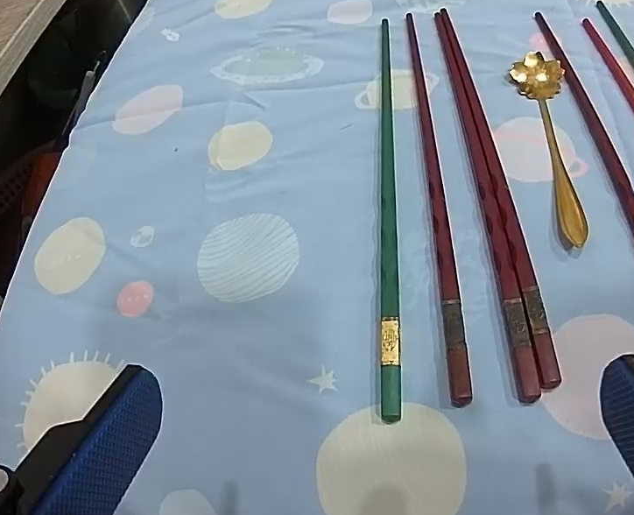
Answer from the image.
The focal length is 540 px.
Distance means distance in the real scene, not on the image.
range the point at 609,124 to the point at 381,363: 161mm.
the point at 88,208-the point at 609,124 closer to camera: The point at 609,124.
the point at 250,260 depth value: 239mm.
